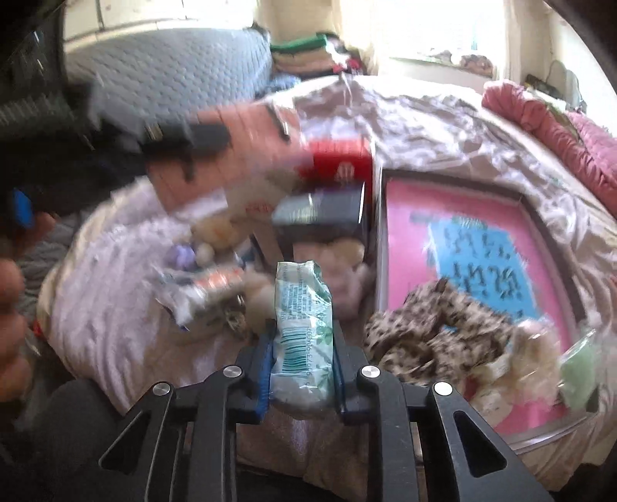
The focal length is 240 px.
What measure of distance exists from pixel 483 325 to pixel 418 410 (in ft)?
0.284

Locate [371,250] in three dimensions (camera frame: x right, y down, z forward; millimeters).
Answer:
(57, -12, 197)

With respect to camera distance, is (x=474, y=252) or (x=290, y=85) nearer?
(x=474, y=252)

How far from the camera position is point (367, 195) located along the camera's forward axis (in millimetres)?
223

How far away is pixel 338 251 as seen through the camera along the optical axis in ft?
0.581

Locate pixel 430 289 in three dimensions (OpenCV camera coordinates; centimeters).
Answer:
(8.8, 1.7, 15.0)

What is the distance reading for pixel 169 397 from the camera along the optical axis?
6.0cm

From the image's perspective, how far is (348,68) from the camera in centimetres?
139.2

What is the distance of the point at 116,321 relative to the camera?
20.2cm

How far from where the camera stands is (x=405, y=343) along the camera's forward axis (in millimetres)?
108

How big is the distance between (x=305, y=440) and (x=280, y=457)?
2.3 centimetres

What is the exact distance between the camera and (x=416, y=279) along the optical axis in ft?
0.627

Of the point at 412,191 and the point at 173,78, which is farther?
the point at 173,78

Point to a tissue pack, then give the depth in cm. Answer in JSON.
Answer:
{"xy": [303, 321], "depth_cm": 9.8}

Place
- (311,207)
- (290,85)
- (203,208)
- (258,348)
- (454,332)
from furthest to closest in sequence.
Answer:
(290,85), (203,208), (311,207), (454,332), (258,348)

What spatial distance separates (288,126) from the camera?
124 mm

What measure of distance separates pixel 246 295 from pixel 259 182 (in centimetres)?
13.4

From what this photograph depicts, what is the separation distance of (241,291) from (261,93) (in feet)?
4.501

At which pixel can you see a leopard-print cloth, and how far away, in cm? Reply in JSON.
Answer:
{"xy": [436, 328], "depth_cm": 12.0}
